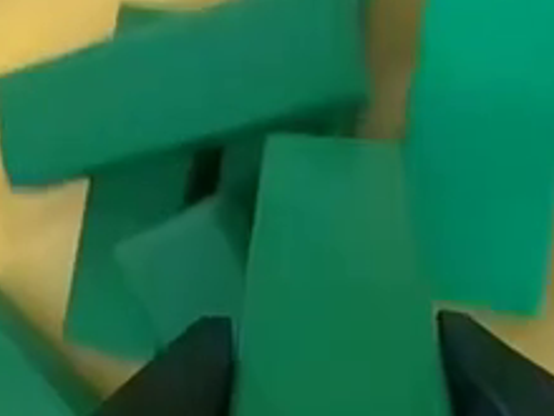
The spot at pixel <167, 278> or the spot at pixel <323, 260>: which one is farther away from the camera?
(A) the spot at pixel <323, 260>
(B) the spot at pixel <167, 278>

B

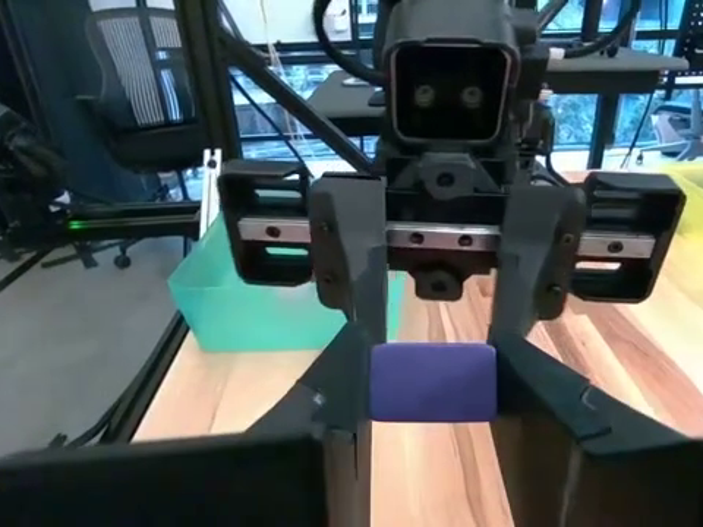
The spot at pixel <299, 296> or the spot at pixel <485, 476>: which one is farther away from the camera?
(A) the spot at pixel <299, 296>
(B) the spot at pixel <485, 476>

A

